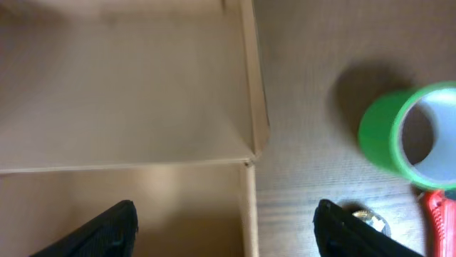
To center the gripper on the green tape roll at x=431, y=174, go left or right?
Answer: Right.
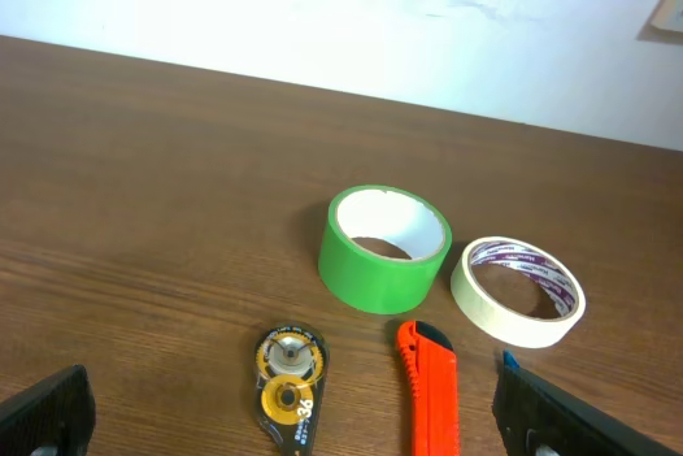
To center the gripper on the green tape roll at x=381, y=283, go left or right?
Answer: Right.
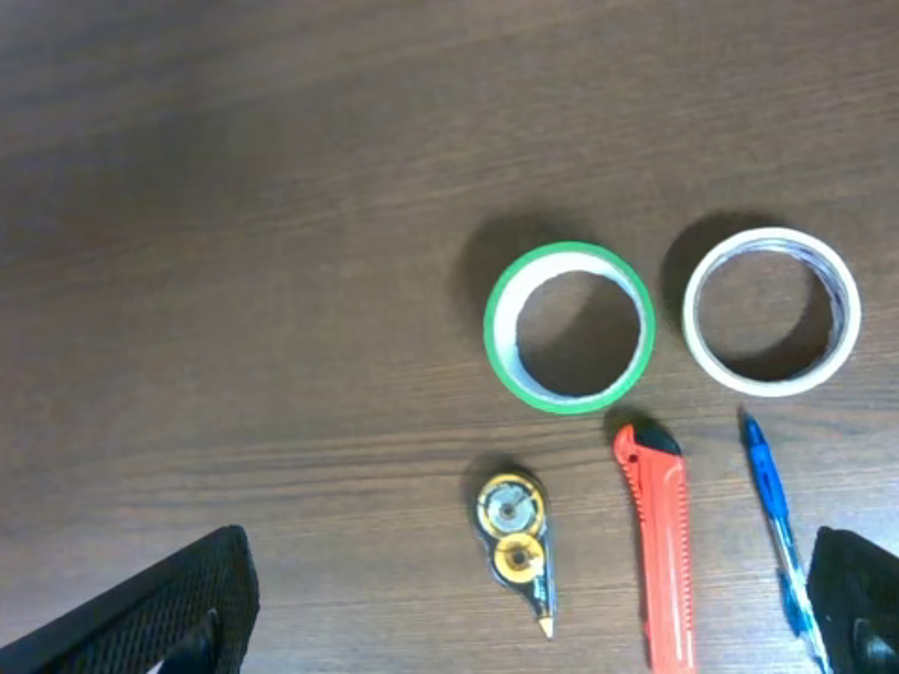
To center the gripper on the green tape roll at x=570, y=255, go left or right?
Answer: Right.
